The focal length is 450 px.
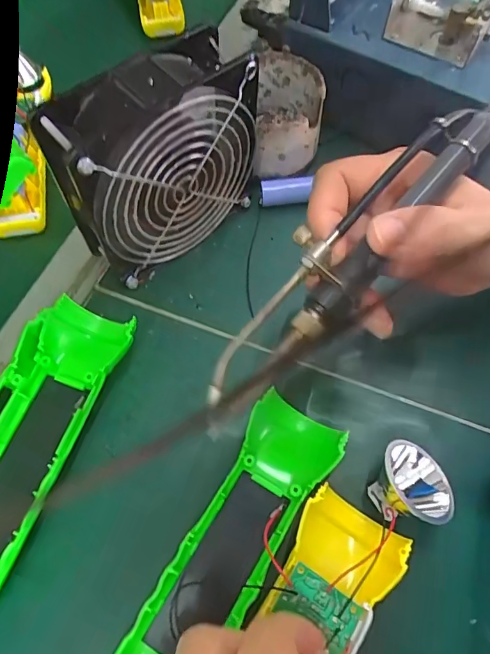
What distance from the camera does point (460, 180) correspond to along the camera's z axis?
210mm

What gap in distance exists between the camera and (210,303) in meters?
0.31

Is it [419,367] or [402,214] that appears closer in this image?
[402,214]

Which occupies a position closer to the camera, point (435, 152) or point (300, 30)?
point (435, 152)

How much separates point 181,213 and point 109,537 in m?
0.19

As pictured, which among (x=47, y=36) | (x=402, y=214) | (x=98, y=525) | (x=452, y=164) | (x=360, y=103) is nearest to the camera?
(x=402, y=214)

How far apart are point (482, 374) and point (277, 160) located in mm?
202

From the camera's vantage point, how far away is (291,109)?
0.37 metres

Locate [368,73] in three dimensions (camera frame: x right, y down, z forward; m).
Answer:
(0.089, -0.182, 0.323)

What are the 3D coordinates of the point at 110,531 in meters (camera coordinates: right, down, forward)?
(-0.074, 0.112, 0.246)

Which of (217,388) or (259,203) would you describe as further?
(259,203)

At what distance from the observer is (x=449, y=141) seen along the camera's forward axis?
7.96 inches

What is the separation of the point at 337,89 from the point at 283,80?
43 millimetres

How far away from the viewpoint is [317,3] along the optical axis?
0.31 metres

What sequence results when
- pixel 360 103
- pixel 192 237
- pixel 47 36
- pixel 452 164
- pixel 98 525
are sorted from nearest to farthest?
pixel 452 164 → pixel 98 525 → pixel 192 237 → pixel 360 103 → pixel 47 36

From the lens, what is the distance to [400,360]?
0.29m

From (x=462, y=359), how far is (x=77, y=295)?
0.849 feet

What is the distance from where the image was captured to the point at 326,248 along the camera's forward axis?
7.50 inches

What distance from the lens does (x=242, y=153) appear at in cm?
28.4

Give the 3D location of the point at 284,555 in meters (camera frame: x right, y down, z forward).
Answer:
(0.019, 0.111, 0.217)

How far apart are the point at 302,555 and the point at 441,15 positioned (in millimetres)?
366

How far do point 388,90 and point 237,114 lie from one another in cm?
13.5

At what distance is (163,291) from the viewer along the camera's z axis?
0.31 metres
